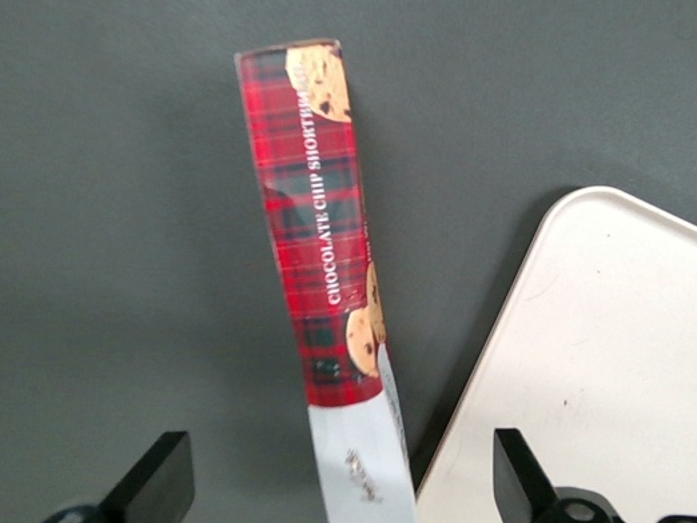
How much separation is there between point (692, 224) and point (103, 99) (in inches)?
13.16

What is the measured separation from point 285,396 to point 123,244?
125 mm

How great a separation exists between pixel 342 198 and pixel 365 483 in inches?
4.86

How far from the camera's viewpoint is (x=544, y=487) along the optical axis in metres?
0.111

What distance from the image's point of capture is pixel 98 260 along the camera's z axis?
0.946ft

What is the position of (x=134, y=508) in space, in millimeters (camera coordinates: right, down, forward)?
(-48, 55, 117)

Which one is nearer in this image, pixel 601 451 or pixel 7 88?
pixel 7 88

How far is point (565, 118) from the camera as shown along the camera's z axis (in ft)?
0.947

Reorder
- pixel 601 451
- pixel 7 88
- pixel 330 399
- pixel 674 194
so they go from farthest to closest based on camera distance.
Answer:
pixel 601 451 > pixel 674 194 > pixel 7 88 > pixel 330 399

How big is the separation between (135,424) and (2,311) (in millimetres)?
95

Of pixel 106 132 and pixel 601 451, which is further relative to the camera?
pixel 601 451

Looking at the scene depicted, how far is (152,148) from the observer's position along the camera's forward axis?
28.0cm

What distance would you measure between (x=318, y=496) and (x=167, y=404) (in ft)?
0.353

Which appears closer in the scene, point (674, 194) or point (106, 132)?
point (106, 132)

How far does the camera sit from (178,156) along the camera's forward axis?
281mm

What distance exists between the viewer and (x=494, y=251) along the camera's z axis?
30.0 centimetres

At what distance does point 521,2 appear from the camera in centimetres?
27.7

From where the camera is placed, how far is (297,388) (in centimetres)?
30.7

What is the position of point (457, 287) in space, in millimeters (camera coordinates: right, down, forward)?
(64, 15, 302)

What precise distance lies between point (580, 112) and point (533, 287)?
104mm

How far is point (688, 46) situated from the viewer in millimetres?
285

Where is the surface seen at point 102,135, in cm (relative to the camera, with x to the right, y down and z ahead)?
(-12.8, -6.6, 27.7)

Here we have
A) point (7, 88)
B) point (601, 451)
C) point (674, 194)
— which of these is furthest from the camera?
point (601, 451)
